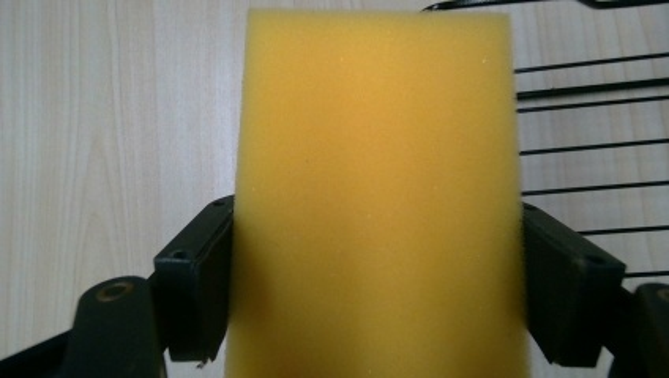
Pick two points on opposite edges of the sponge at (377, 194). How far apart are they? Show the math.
Physical size: about 6.6 cm
Edges: (237, 194), (518, 194)
Size in pixels = 518 - 237 = 281 px
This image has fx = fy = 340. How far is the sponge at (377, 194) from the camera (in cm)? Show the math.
Distance = focal length * physical size / size in pixels = 340 * 6.6 / 281 = 8.0 cm
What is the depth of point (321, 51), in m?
0.081
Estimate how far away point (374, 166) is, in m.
0.078
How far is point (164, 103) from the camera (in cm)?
19.4
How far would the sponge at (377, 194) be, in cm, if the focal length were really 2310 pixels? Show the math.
Distance = focal length * physical size / size in pixels = 2310 * 6.6 / 281 = 54.3 cm
